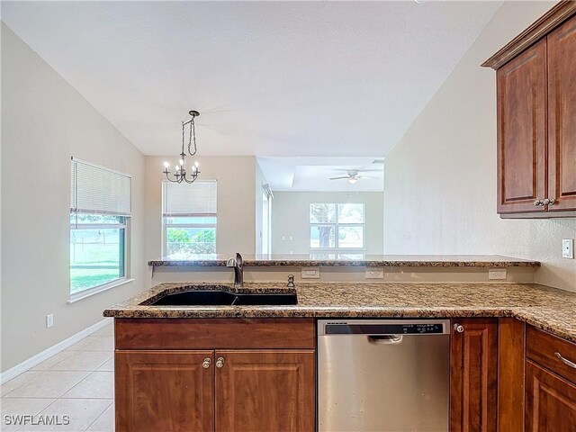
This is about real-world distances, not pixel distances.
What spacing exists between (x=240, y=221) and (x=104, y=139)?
90.1 inches

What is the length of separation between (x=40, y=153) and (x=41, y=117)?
351mm

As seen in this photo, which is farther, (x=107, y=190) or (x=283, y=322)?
(x=107, y=190)

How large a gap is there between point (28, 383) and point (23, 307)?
670mm

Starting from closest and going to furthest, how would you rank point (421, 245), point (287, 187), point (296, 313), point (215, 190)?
point (296, 313) → point (421, 245) → point (215, 190) → point (287, 187)

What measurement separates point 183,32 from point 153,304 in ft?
7.50

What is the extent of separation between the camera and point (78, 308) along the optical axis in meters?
3.67

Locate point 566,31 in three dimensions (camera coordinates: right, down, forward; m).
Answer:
(1.30, -0.86, 1.50)

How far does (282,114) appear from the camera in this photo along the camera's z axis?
4.08 meters

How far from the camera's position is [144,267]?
5395mm

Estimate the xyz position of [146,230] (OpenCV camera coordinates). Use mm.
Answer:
(-2404, 252, 5430)

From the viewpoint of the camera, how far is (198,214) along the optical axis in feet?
17.9

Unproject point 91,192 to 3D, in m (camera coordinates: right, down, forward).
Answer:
(-2.45, -0.30, 3.98)

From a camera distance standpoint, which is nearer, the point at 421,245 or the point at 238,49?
the point at 238,49

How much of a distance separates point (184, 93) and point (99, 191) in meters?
1.75

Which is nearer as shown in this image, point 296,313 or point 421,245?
point 296,313

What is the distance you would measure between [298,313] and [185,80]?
2.89m

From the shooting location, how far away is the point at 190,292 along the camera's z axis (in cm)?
206

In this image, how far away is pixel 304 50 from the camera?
9.74ft

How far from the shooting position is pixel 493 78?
2627 millimetres

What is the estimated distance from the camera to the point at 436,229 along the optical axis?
363 centimetres

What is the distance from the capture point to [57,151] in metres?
3.36

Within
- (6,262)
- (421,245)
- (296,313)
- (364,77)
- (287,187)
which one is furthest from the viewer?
(287,187)
